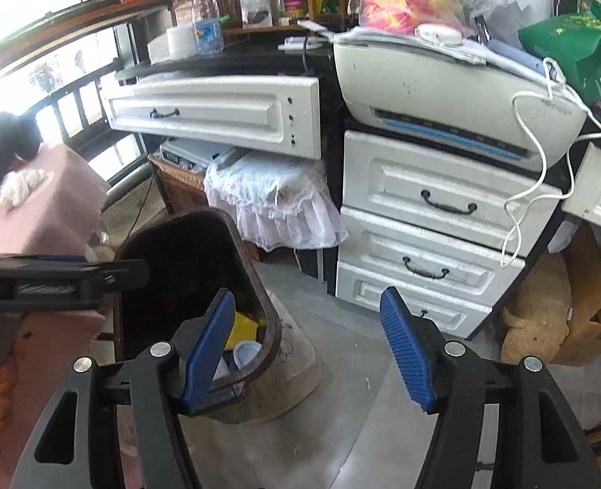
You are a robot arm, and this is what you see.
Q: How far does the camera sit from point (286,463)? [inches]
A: 23.1in.
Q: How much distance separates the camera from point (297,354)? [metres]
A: 0.618m.
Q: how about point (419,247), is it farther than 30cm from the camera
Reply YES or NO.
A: YES.
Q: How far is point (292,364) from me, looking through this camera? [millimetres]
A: 600mm.
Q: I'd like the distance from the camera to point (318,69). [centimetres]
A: 41.5cm.
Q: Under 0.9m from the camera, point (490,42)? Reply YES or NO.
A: YES.
